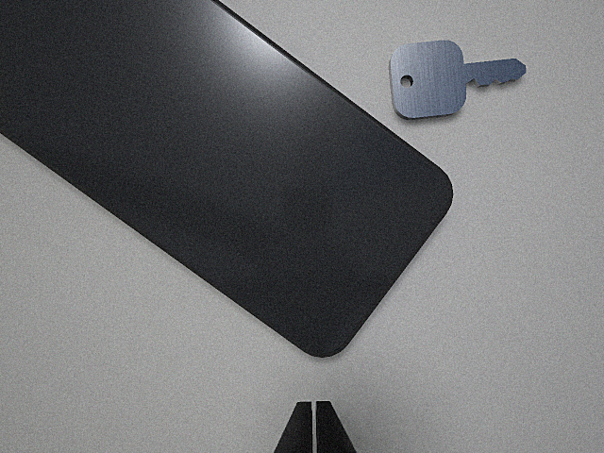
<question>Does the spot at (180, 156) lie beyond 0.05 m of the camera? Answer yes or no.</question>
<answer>Yes</answer>
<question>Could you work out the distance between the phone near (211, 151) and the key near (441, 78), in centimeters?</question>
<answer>7.5</answer>
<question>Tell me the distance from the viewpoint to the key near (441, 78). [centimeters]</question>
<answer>11.8</answer>
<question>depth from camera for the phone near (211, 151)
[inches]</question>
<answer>4.5</answer>
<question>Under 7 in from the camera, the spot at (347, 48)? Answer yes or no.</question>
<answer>Yes</answer>
